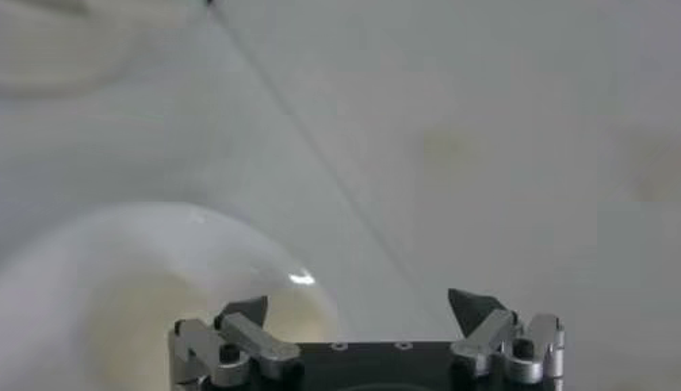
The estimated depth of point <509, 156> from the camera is 51.9 centimetres.
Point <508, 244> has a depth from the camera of 54.6 centimetres.
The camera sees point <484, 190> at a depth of 54.1 centimetres.
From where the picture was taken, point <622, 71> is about 45.1 centimetres away.
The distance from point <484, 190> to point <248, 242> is 29.8 centimetres.
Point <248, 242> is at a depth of 39.6 centimetres.
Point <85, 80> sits 36.1 centimetres from the camera.
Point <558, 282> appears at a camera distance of 53.1 centimetres.
